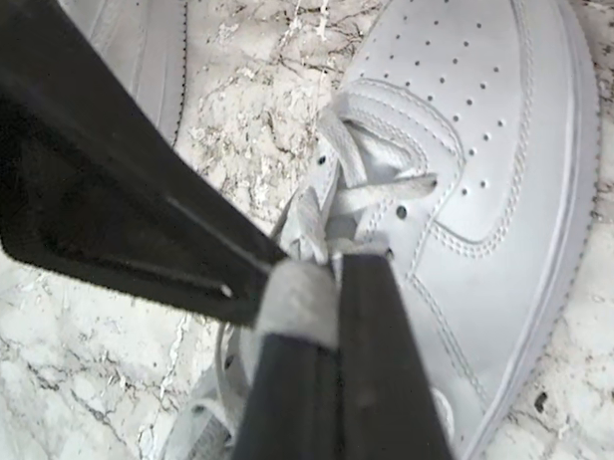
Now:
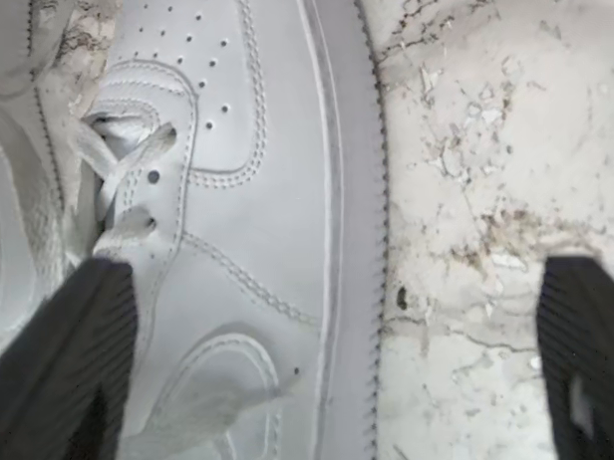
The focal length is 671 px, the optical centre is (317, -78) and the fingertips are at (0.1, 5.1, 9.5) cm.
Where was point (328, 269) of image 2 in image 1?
[513, 362]
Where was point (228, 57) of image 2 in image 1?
[500, 138]
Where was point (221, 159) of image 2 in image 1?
[464, 227]
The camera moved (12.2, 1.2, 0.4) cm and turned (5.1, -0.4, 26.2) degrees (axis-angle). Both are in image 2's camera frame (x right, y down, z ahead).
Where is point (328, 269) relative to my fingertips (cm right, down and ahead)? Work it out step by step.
In image 1: (513, 362)
Lens distortion: small
Without the rotation = (513, 362) rotated by (-5.1, 0.4, -26.2) degrees = (728, 307)
Disparity in x = 728 - 328 = 400 px
Pixels from centre = 728 - 317 = 411 px
Depth = (focal length * move right - pixels from centre * move ahead) / disparity = (671 * 12.2 - 411 * 0.4) / 400 = (8186.2 - 164.4) / 400 = 8021.8 / 400 = 20.1 cm
Right of the camera ~ 0.3 cm
Down from the camera ~ 9.7 cm
Offset = (right, down, depth) - fingertips = (0.3, 9.7, 20.1) - (0.1, 5.1, 9.5) = (0.2, 4.6, 10.6) cm
Between the fingers? no
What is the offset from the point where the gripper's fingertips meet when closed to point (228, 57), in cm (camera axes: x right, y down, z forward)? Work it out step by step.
In image 1: (500, 138)
Lens distortion: small
Without the rotation = (500, 138) rotated by (-5.1, 0.4, -26.2) degrees = (602, 96)
Disparity in x = 602 - 228 = 374 px
Pixels from centre = 602 - 317 = 285 px
Depth = (focal length * move right - pixels from centre * move ahead) / disparity = (671 * 12.2 - 285 * 0.4) / 374 = (8186.2 - 114) / 374 = 8072.2 / 374 = 21.6 cm
Right of the camera ~ -2.9 cm
Down from the camera ~ 4.1 cm
Offset = (right, down, depth) - fingertips = (-2.9, 4.1, 21.6) - (0.1, 5.1, 9.5) = (-3.0, -1.0, 12.1) cm
Between the fingers? no
